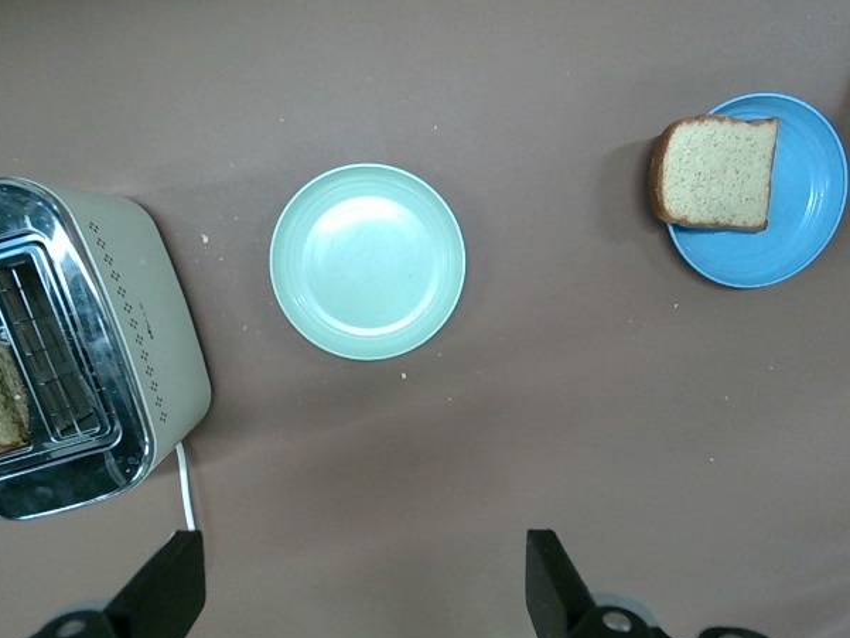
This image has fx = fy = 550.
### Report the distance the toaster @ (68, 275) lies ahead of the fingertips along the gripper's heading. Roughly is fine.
9 inches

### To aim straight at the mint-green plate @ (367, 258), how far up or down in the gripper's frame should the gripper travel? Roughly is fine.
up 4 inches

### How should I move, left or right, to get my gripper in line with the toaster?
left

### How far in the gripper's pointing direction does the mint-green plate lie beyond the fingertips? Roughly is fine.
17 inches

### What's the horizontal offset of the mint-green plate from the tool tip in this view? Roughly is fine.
left 1 inch

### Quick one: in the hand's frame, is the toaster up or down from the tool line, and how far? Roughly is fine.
up 3 inches

